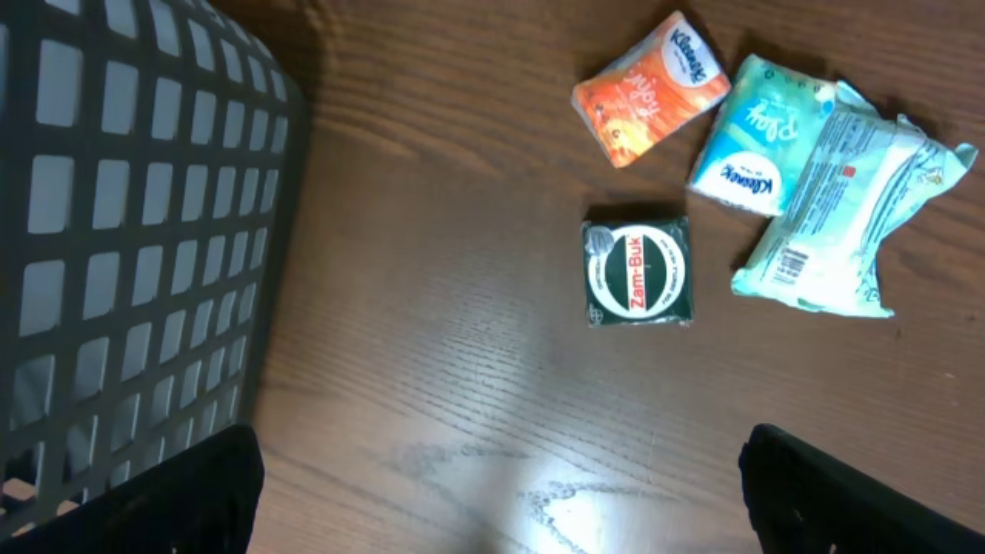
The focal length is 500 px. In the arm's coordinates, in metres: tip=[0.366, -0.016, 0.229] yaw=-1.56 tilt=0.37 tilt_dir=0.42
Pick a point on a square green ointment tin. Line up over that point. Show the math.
Square green ointment tin: at (637, 253)
Going straight down, the gripper lands at: (550, 285)
Offset right in the image ~ 0.052 m
Offset up in the image ~ 0.024 m
Image right, in the arm's axes = (cos(yaw), sin(yaw)) = (cos(-1.56), sin(-1.56)) = (0.011, -1.000)
Image up, in the arm's axes = (-sin(yaw), cos(yaw)) = (1.000, 0.011)
Move = offset right * image right + offset up * image up = 0.052 * (0.011, -1.000) + 0.024 * (1.000, 0.011) = (0.025, -0.052) m
Goal = tip + move = (0.366, -0.016) + (0.025, -0.052) = (0.391, -0.068) m
Length of the move = sqrt(0.025**2 + (-0.052)**2) = 0.058 m
Lined up before moving (within 0.02 m)? 0.058 >= 0.02, so no
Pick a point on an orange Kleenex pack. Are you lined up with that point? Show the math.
Orange Kleenex pack: at (662, 85)
Going straight down, the gripper lands at: (550, 285)
Offset right in the image ~ 0.059 m
Offset up in the image ~ 0.116 m
Image right, in the arm's axes = (cos(yaw), sin(yaw)) = (cos(-1.56), sin(-1.56)) = (0.011, -1.000)
Image up, in the arm's axes = (-sin(yaw), cos(yaw)) = (1.000, 0.011)
Move = offset right * image right + offset up * image up = 0.059 * (0.011, -1.000) + 0.116 * (1.000, 0.011) = (0.117, -0.058) m
Goal = tip + move = (0.366, -0.016) + (0.117, -0.058) = (0.483, -0.074) m
Length of the move = sqrt(0.117**2 + (-0.058)**2) = 0.131 m
Lined up (within 0.02 m)? 0.131 >= 0.02, so no
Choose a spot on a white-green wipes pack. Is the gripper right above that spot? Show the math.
White-green wipes pack: at (878, 170)
Going straight down, the gripper lands at: (550, 285)
Offset right in the image ~ 0.168 m
Offset up in the image ~ 0.071 m
Image right, in the arm's axes = (cos(yaw), sin(yaw)) = (cos(-1.56), sin(-1.56)) = (0.011, -1.000)
Image up, in the arm's axes = (-sin(yaw), cos(yaw)) = (1.000, 0.011)
Move = offset right * image right + offset up * image up = 0.168 * (0.011, -1.000) + 0.071 * (1.000, 0.011) = (0.073, -0.167) m
Goal = tip + move = (0.366, -0.016) + (0.073, -0.167) = (0.439, -0.183) m
Length of the move = sqrt(0.073**2 + (-0.167)**2) = 0.182 m
Lined up (within 0.02 m)? 0.182 >= 0.02, so no
